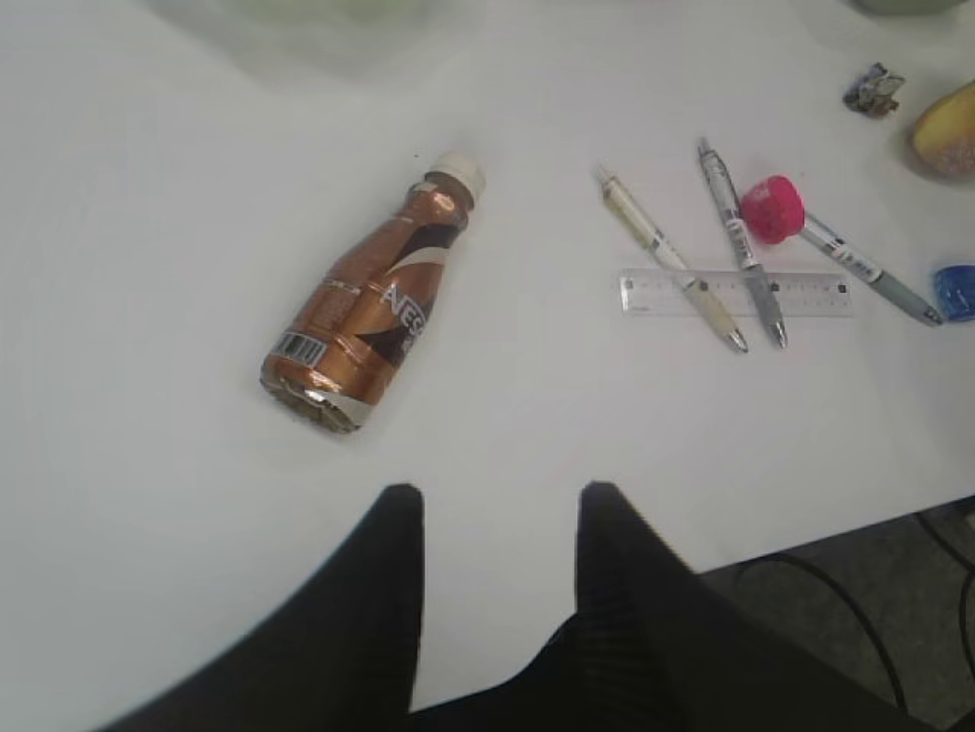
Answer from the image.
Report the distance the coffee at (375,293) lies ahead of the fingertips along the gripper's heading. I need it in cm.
24.9 cm

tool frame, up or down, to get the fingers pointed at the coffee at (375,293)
down

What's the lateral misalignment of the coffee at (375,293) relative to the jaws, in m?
0.060 m left

